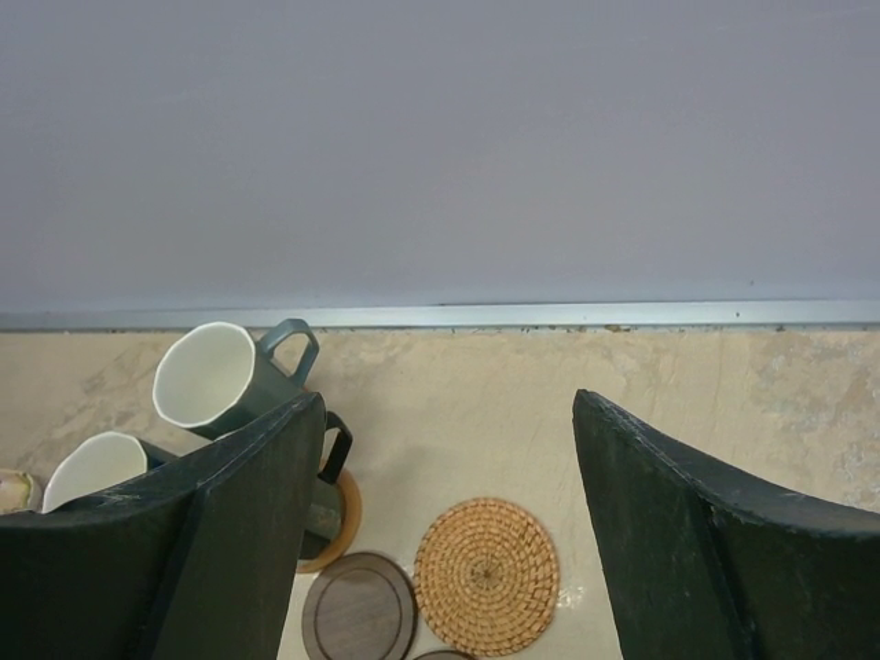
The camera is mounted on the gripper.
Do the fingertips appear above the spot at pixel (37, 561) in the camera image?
yes

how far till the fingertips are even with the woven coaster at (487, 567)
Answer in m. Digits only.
0.04

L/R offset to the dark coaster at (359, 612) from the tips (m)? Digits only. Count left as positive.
0.07

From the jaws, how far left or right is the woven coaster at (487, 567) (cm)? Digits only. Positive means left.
-3

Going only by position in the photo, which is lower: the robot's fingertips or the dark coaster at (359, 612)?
the dark coaster at (359, 612)

